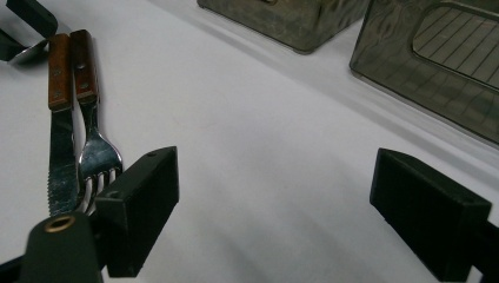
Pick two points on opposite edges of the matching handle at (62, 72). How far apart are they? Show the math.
Physical size ≈ 1.5 cm
Edges: (50, 72), (70, 72)
Size in pixels = 70 − 50 = 20 px
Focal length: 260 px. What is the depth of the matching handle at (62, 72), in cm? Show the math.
Depth = focal length × physical size ÷ size in pixels = 260 × 1.5 ÷ 20 = 19.5 cm
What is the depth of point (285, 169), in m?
0.14
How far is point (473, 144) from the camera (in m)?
0.15
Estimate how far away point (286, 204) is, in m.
0.13
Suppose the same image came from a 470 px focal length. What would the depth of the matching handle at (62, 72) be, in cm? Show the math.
Depth = focal length × physical size ÷ size in pixels = 470 × 1.5 ÷ 20 = 35.2 cm
